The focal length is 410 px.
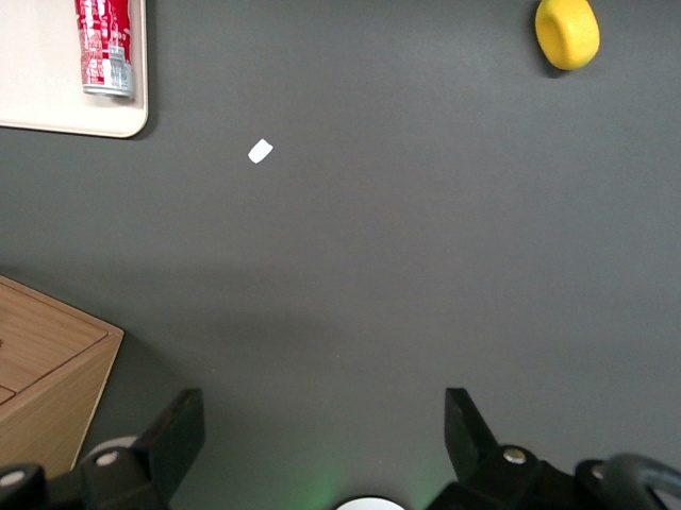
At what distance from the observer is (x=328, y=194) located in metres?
0.514

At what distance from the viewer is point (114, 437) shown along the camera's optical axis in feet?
1.990

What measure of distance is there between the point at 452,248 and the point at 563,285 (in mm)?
156

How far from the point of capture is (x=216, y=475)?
61.7cm

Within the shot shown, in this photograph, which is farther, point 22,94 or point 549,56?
point 22,94

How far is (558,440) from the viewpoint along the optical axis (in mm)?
589

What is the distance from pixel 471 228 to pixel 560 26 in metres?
0.235

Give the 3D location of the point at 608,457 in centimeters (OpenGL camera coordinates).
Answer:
(38.4, -29.6, -59.3)

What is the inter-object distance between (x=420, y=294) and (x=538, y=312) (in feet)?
0.526

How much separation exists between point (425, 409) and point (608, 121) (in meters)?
0.441

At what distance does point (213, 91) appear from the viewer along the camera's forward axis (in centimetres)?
48.9

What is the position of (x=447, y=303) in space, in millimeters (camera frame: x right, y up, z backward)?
(135, -64, -544)

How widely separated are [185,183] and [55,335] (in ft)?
0.798

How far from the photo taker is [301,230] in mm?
525

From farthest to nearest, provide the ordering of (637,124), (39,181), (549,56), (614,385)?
(614,385) > (39,181) > (637,124) > (549,56)

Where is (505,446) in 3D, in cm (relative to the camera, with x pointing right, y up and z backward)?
(3.9, -4.7, -10.0)

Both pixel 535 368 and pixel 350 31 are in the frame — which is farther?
pixel 535 368

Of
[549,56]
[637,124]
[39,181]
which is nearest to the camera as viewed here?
[549,56]

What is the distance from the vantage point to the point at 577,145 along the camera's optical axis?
49.3 centimetres

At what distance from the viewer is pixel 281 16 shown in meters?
0.468

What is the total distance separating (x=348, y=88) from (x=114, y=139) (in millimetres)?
296

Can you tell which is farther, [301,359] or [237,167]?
[301,359]

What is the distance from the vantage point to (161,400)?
1.934 feet
